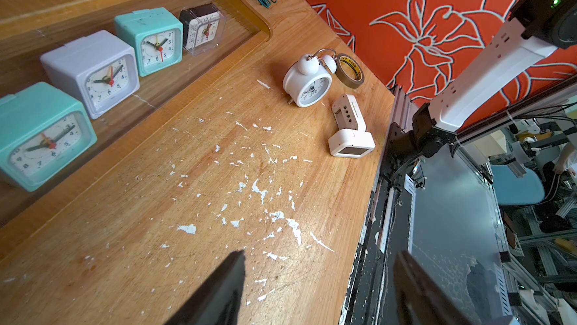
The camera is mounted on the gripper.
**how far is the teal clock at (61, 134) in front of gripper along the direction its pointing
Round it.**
approximately 10 centimetres

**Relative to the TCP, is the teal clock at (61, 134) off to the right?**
no

